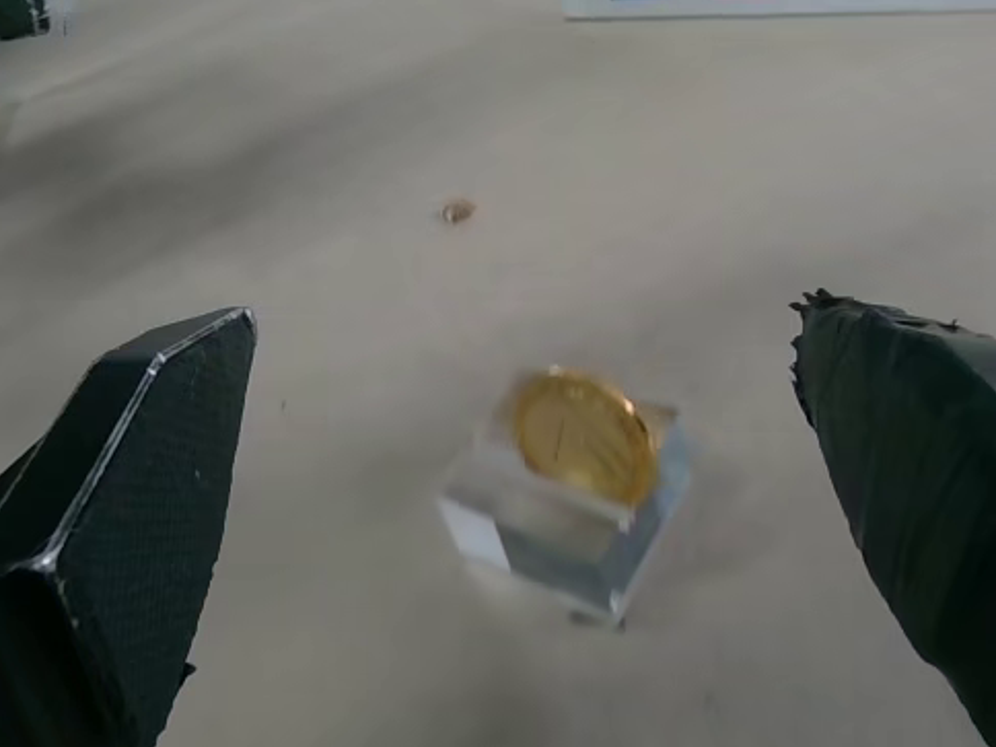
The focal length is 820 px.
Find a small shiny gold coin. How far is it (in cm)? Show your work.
Location: (579, 433)
Edge pixels: (512, 406), (655, 458)
Size in the image = √((655 - 512)² + (458 - 406)²) = 152 px
Physical size ≈ 2.5 cm
Distance = focal length · physical size / size in the image = 820 · 2.5 / 152 = 13.5 cm
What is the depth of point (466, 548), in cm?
14.6
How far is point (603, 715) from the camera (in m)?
0.119
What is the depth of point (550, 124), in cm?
24.7
